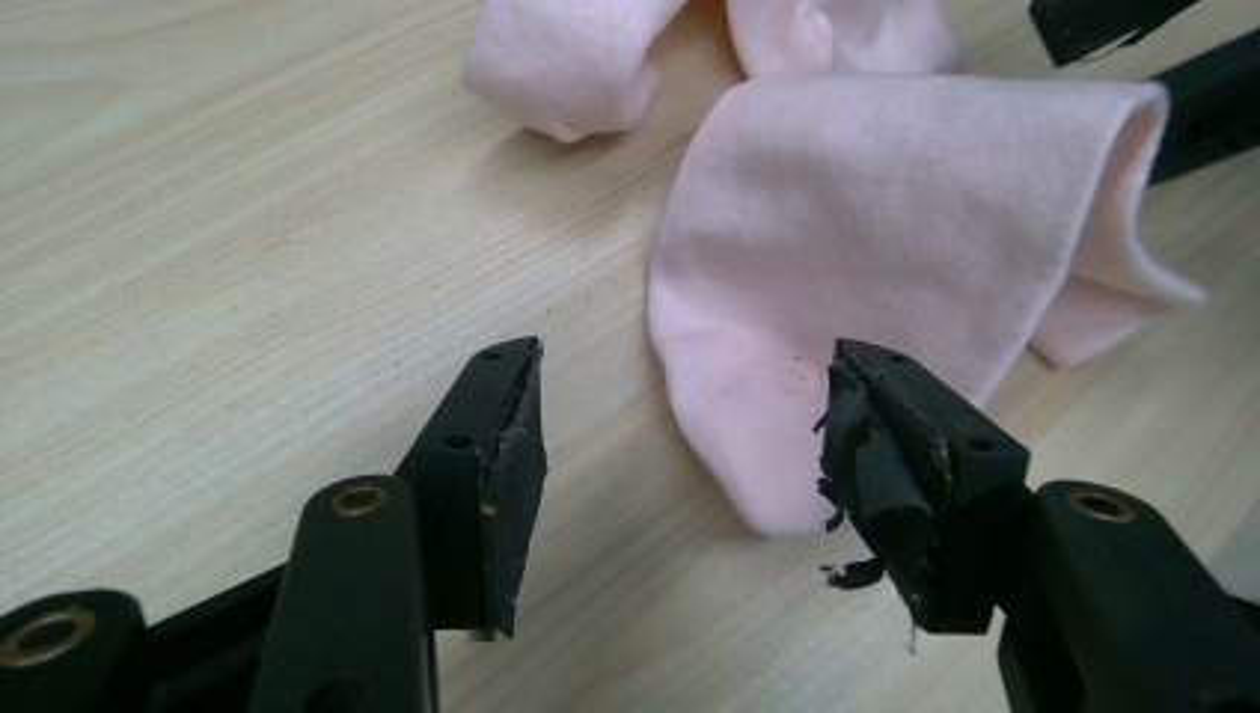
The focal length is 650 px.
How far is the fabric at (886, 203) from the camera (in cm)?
13.8
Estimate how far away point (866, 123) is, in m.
0.131
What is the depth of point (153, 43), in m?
0.158
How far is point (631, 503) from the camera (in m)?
0.132
